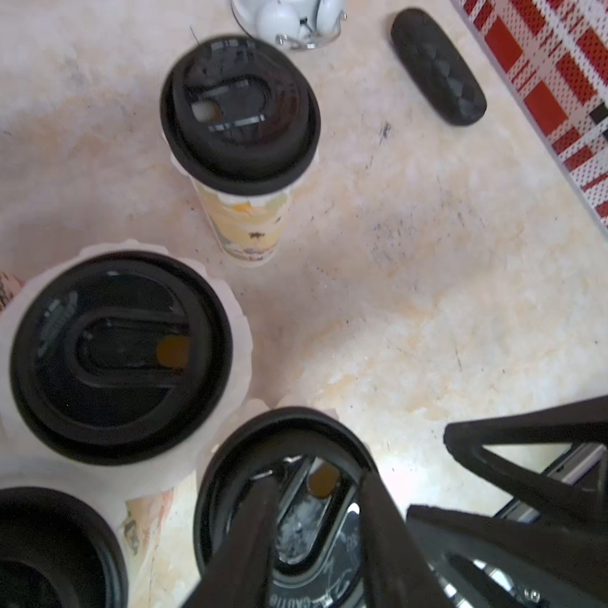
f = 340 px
Question: Let's figure out how wide the round black plastic lid at [241, 112] is. Report lengths in centimetres. No need to be exact. Leave out the unit.
Answer: 8

